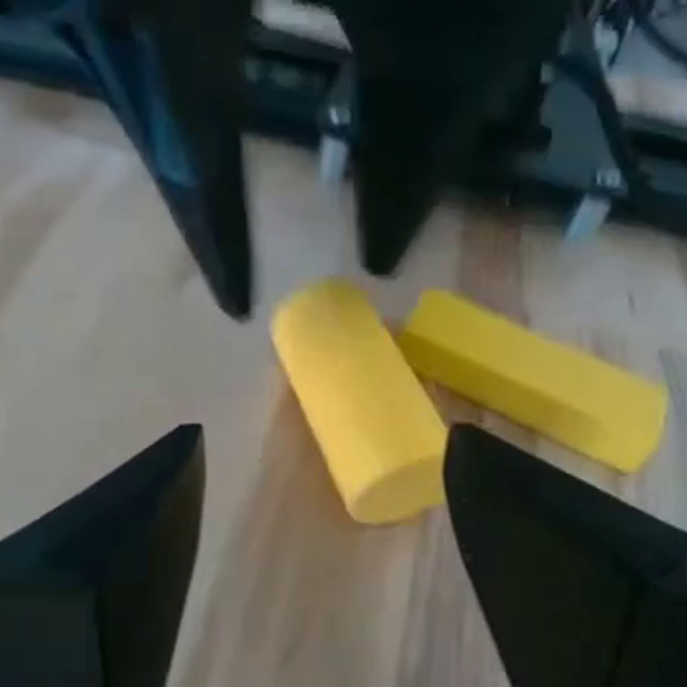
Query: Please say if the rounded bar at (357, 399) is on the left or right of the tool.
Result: Right.
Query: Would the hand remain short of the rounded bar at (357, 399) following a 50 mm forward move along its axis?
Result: No.
